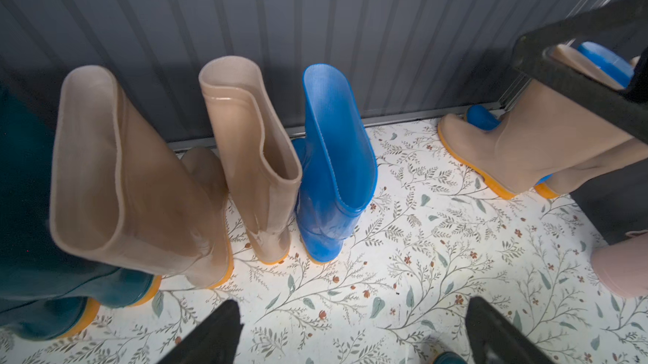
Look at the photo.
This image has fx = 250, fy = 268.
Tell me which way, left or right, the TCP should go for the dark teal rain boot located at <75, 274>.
Left.
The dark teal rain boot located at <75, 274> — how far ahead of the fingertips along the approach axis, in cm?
10.1 centimetres.
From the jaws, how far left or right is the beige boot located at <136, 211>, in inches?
Left: 6.2 inches.
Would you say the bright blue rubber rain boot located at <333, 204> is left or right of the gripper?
Left.
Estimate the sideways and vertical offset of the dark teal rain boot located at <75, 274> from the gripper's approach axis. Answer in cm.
Left: 25.6 centimetres / down: 9.7 centimetres.
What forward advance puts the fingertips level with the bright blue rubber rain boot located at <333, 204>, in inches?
4.5 inches.
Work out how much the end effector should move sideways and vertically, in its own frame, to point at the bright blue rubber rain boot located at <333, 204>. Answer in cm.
Left: 1.5 centimetres / down: 3.3 centimetres.
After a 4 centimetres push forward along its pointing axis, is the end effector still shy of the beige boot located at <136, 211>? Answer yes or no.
Yes.
